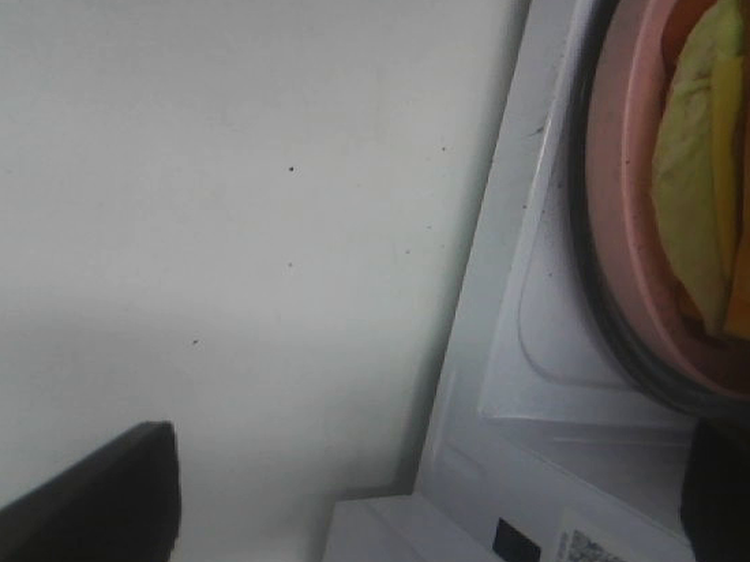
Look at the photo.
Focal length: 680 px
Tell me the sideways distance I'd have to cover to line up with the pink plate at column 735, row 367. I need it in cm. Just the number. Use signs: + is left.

-12.8

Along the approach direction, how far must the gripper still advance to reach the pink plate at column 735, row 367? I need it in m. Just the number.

0.150

